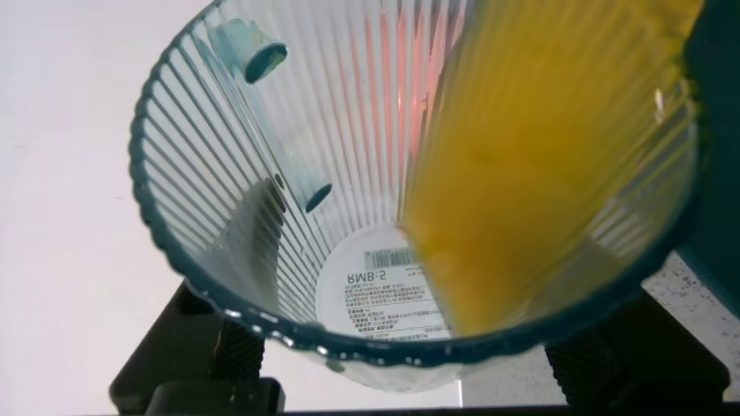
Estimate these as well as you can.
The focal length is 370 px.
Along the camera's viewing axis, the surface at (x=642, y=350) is 2.7 inches out.
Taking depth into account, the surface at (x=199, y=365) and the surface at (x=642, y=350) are 3.2 inches apart.
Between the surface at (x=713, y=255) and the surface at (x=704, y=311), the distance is 4.5 inches.
